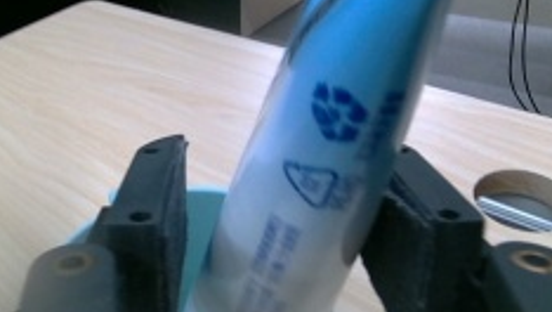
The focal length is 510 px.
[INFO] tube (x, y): (x=340, y=147)
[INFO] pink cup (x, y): Pink cup not visible
